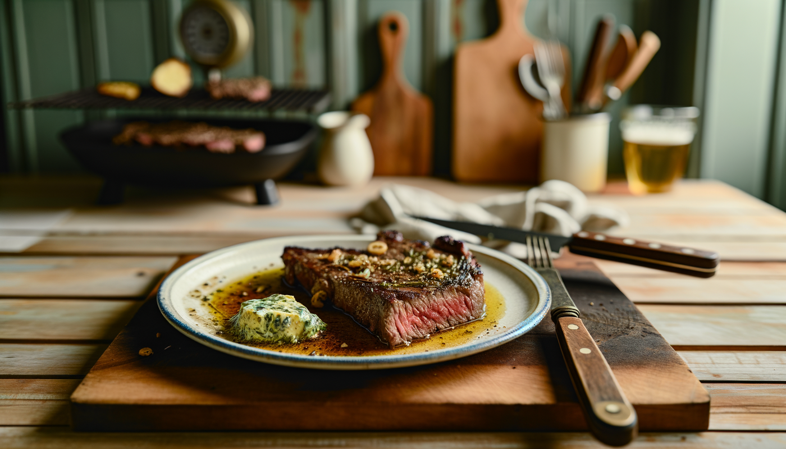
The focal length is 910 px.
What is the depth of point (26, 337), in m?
0.609
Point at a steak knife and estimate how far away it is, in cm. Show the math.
Position in the image: (603, 248)
Edges: (412, 217), (717, 264)
Apparent span = sqrt((717 - 412)^2 + (264 - 217)^2) = 309 px
Actual span: about 22.7 cm
Distance from the camera = focal length * actual span / apparent span = 910 * 22.7 / 309 = 66.9 cm
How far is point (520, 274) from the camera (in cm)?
64.8
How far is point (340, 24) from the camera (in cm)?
112.4
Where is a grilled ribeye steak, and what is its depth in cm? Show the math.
Position in the image: (394, 284)
Edges: (285, 272), (483, 294)
Apparent span = sqrt((483 - 285)^2 + (294 - 272)^2) = 199 px
Actual span: about 13.1 cm
Distance from the camera = focal length * actual span / apparent span = 910 * 13.1 / 199 = 59.9 cm
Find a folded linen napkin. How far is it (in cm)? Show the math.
Position in the image: (489, 211)
Edges: (353, 218), (624, 213)
Apparent span = sqrt((624 - 353)^2 + (218 - 213)^2) = 271 px
Actual span: about 25.6 cm
Distance from the camera = focal length * actual span / apparent span = 910 * 25.6 / 271 = 86.0 cm
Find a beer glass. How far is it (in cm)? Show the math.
Position in the image: (656, 145)
Edges: (641, 194), (667, 106)
Apparent span = sqrt((667 - 641)^2 + (194 - 106)^2) = 92 px
Actual span: about 10.1 cm
Distance from the camera = focal length * actual span / apparent span = 910 * 10.1 / 92 = 99.9 cm
